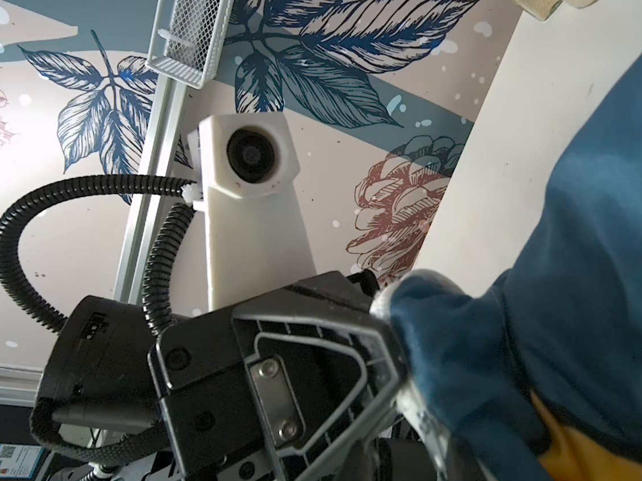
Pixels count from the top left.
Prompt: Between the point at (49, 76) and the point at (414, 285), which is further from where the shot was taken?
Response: The point at (49, 76)

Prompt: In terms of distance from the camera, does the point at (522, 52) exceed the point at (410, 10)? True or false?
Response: False

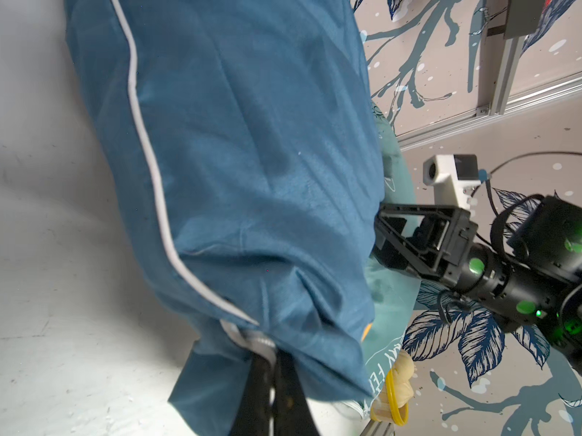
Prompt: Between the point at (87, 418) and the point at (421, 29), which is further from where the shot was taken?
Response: The point at (421, 29)

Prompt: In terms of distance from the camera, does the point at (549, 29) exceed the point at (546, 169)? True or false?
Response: False

